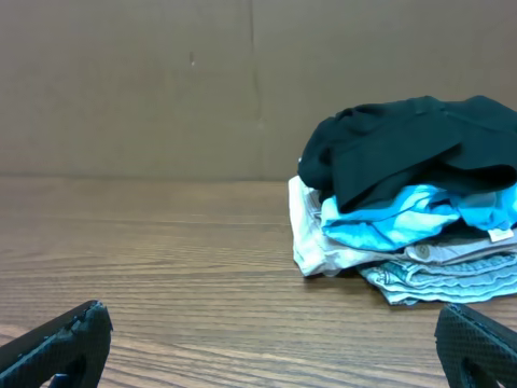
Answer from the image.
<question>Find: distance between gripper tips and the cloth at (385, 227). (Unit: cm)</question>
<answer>Approximately 26.4 centimeters</answer>
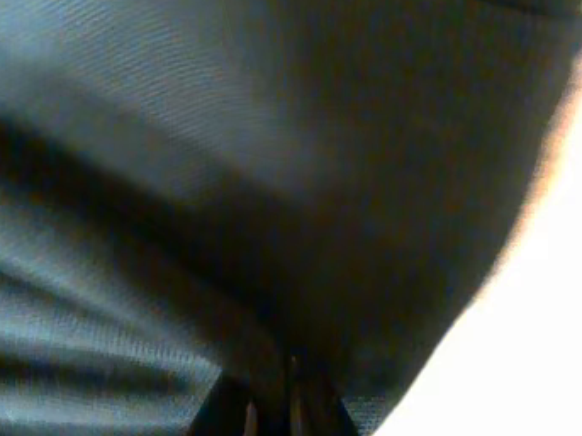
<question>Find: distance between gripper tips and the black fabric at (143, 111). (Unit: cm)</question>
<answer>Approximately 5.2 centimeters</answer>
